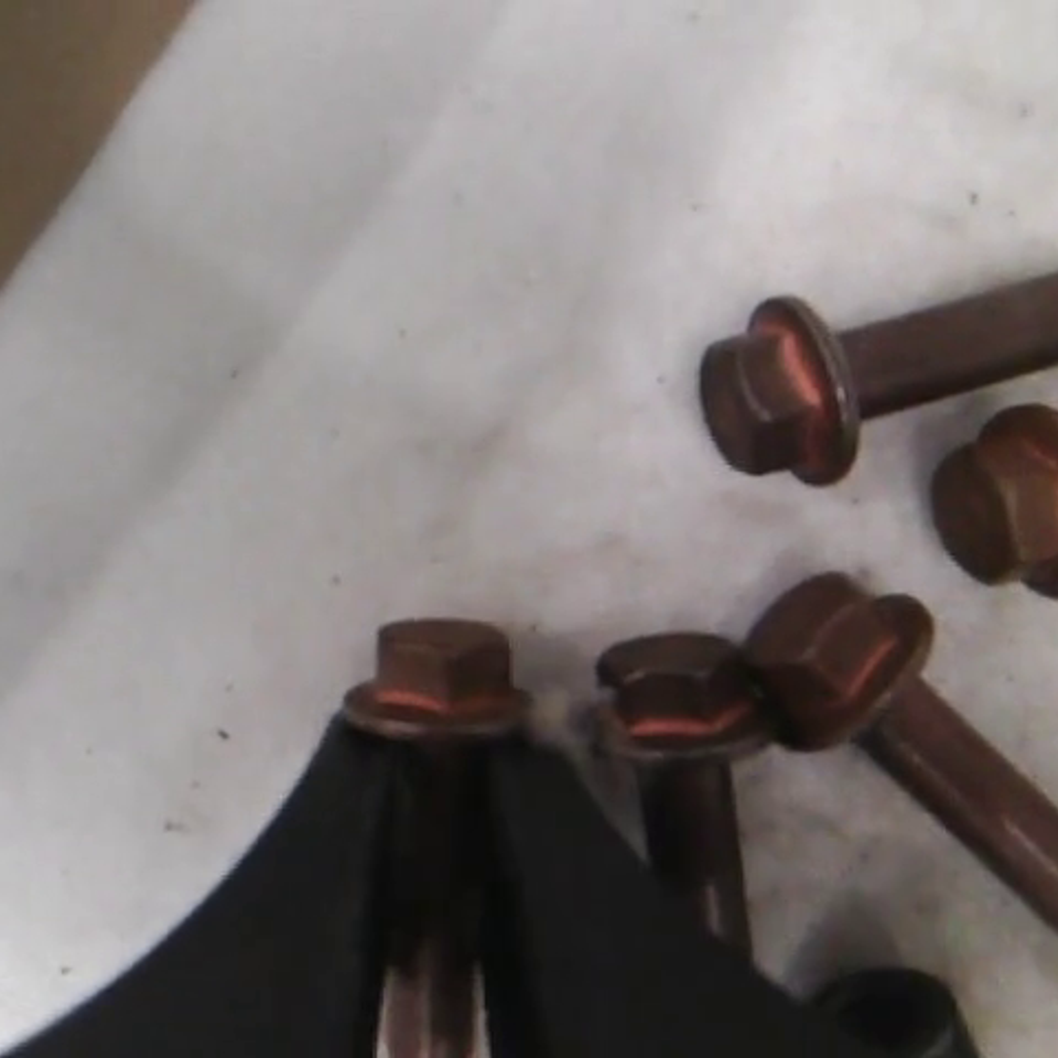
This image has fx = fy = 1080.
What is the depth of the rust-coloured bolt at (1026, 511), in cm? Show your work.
Actual size ≈ 1.8 cm
Edge pixels: (1026, 406), (1026, 583)
Apparent size = 583 - 406 = 177 px
Distance = focal length * actual size / apparent size = 1080 * 1.8 / 177 = 11.0 cm
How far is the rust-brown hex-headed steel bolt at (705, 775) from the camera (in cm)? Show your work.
Actual size ≈ 2.7 cm
Edge pixels: (657, 635), (744, 887)
Apparent size = sqrt((744 - 657)^2 + (887 - 635)^2) = 267 px
Distance = focal length * actual size / apparent size = 1080 * 2.7 / 267 = 10.9 cm
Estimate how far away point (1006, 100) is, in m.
0.12
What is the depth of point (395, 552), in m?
0.12
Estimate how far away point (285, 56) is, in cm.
12.2
